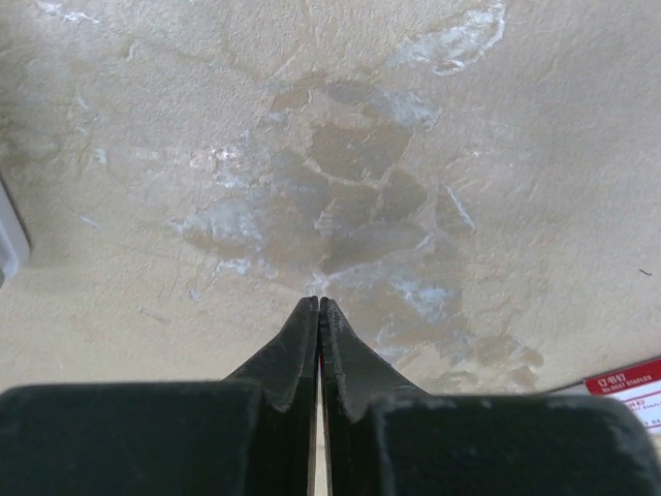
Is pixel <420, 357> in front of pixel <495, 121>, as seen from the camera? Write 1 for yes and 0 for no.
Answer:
0
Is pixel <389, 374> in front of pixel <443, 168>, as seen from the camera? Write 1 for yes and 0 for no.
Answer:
1
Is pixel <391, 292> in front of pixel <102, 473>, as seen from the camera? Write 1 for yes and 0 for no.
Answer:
0
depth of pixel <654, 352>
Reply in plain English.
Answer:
About 0.189 m from the camera.
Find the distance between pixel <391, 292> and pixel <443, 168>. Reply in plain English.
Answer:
About 0.051 m, straight-line.
